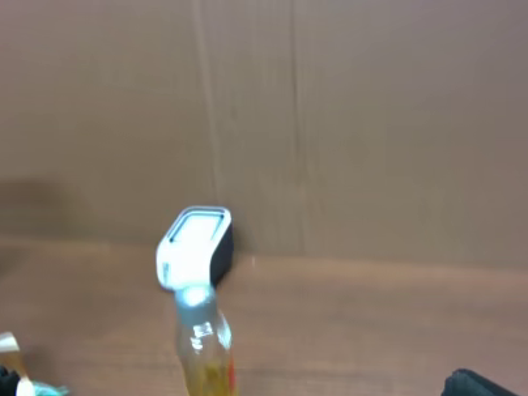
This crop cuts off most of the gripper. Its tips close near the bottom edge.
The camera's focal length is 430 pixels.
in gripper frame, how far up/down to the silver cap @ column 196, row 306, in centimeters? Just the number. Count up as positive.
-11.0
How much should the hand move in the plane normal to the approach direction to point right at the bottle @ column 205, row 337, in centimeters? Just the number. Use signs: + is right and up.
-2.8, -13.5
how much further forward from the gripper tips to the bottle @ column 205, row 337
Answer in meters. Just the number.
0.189
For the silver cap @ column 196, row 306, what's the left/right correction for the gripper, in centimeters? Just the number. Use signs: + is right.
-3.4
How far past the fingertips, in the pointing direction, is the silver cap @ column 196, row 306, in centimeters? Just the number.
19.3
